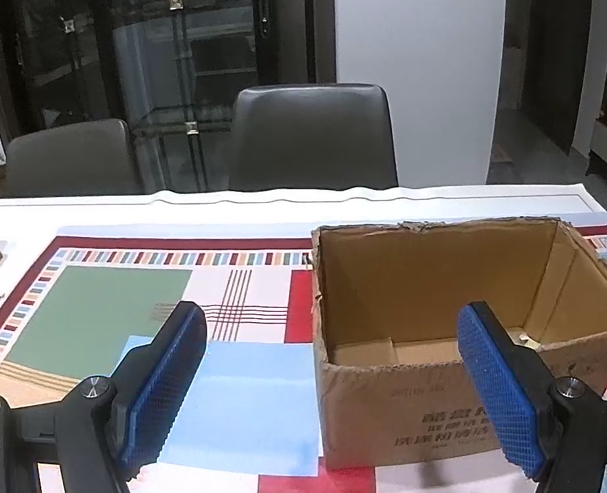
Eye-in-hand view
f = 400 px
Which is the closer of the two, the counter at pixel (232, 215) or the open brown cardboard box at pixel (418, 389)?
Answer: open brown cardboard box
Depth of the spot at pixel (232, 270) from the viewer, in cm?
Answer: 53.2
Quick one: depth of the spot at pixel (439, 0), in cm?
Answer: 107.9
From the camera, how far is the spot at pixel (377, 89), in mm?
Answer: 874
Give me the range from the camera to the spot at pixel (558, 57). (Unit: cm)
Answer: 236.3
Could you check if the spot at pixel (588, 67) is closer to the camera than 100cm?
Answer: no
